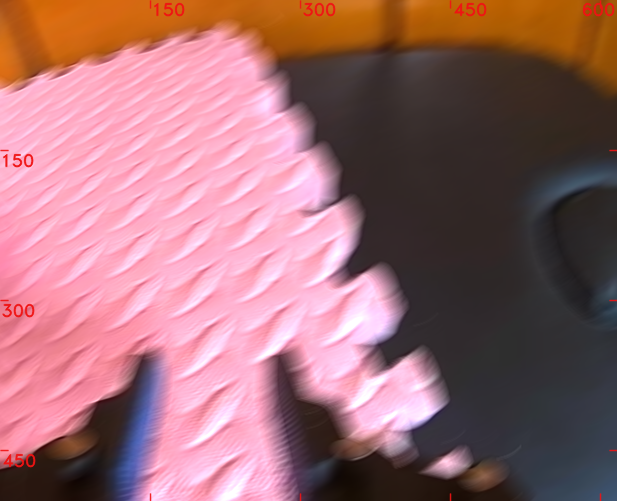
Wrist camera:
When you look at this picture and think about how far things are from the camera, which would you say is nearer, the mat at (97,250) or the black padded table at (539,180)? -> the mat
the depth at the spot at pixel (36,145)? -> roughly 27.1 cm
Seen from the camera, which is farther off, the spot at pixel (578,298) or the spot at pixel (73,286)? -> the spot at pixel (578,298)
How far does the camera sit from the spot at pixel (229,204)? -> roughly 23.3 cm
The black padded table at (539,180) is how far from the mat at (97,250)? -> roughly 30.6 cm
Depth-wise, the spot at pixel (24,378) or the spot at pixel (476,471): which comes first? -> the spot at pixel (476,471)
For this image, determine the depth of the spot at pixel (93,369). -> roughly 17.1 cm
